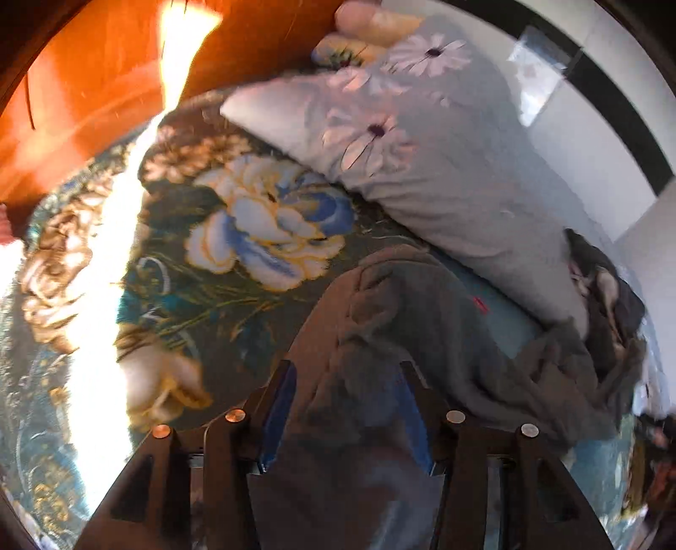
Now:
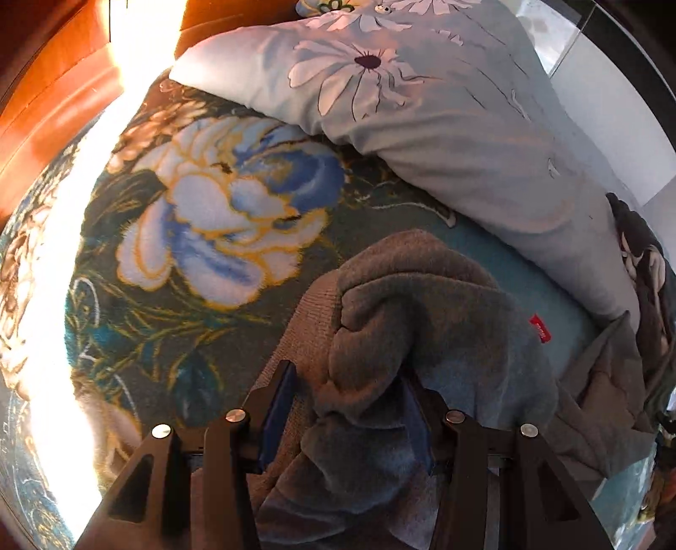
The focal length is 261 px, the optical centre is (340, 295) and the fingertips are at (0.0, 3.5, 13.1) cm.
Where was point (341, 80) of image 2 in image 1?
[359, 147]
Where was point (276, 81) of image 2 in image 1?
[312, 139]
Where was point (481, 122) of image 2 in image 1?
[451, 180]
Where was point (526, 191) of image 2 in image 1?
[478, 228]
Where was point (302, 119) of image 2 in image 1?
[327, 170]
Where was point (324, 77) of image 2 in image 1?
[348, 143]
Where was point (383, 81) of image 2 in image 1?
[386, 148]
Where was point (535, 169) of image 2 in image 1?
[489, 212]
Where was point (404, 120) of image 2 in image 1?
[398, 180]
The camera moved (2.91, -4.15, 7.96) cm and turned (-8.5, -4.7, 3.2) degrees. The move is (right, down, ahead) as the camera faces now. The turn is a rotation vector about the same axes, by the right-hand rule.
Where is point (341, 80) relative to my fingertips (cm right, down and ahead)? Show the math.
Same point in image 1: (359, 147)
Lens distortion: too large to triangulate
Depth by eye ≈ 14.4 cm
Right of the camera ≈ 0.0 cm
Down from the camera ≈ -15.8 cm
From the fingertips = (right, down, depth) − fingertips = (0.0, -15.8, 14.4) − (0.0, 3.5, 13.1) = (0.0, -19.3, 1.3) cm
Between the fingers? no
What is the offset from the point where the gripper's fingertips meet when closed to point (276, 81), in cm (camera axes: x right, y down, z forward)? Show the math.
Same point in image 1: (312, 139)
Lens distortion: too large to triangulate
Depth by eye ≈ 15.8 cm
Right of the camera ≈ -5.4 cm
Down from the camera ≈ -17.8 cm
From the fingertips = (right, down, depth) − fingertips = (-5.4, -17.8, 15.8) − (0.0, 3.5, 13.1) = (-5.4, -21.3, 2.7) cm
Between the fingers? no
